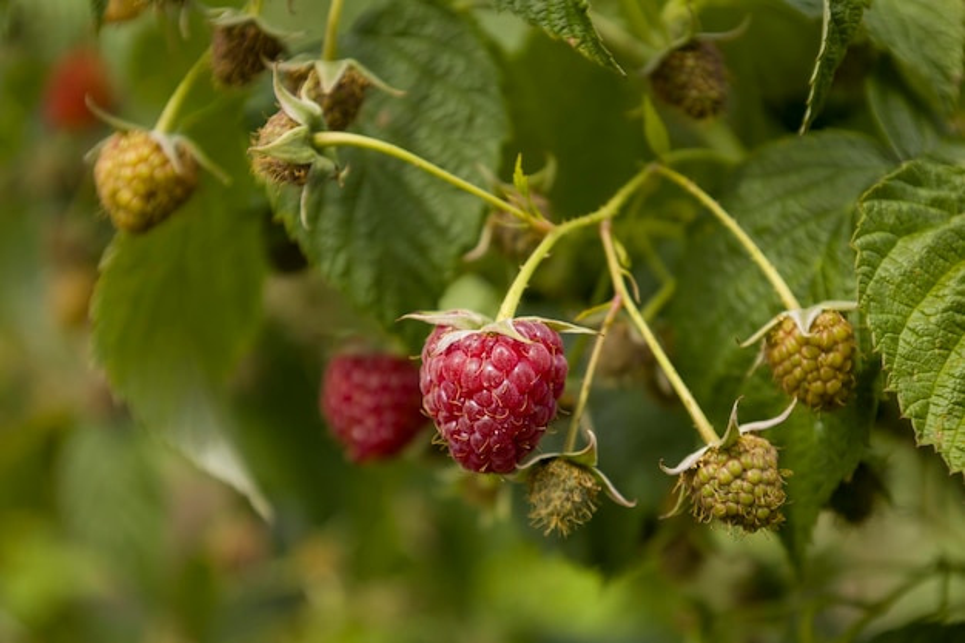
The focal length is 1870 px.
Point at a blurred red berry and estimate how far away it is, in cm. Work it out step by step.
Location: (372, 403)
Endpoints: (352, 353), (392, 455)
Span in pixels = √((392 − 352)² + (455 − 353)²) = 110 px
Physical span ≈ 1.9 cm
Depth = focal length × physical span / span in pixels = 1870 × 1.9 / 110 = 32.3 cm
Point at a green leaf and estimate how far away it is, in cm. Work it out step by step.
Location: (743, 301)
Endpoints: (786, 141), (793, 557)
Span in pixels = √((793 − 786)² + (557 − 141)²) = 416 px
Physical span ≈ 6.2 cm
Depth = focal length × physical span / span in pixels = 1870 × 6.2 / 416 = 27.9 cm
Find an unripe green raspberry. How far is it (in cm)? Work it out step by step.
Location: (737, 484)
Endpoints: (682, 483), (782, 486)
Span in pixels = √((782 − 682)² + (486 − 483)²) = 100 px
Physical span ≈ 1.3 cm
Depth = focal length × physical span / span in pixels = 1870 × 1.3 / 100 = 24.3 cm
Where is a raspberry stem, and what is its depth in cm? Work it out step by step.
Location: (652, 338)
Endpoints: (600, 224), (711, 443)
Span in pixels = √((711 − 600)² + (443 − 224)²) = 246 px
Physical span ≈ 3.3 cm
Depth = focal length × physical span / span in pixels = 1870 × 3.3 / 246 = 25.1 cm
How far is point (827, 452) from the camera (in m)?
0.266
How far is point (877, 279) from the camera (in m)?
0.252
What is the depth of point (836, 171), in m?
0.285
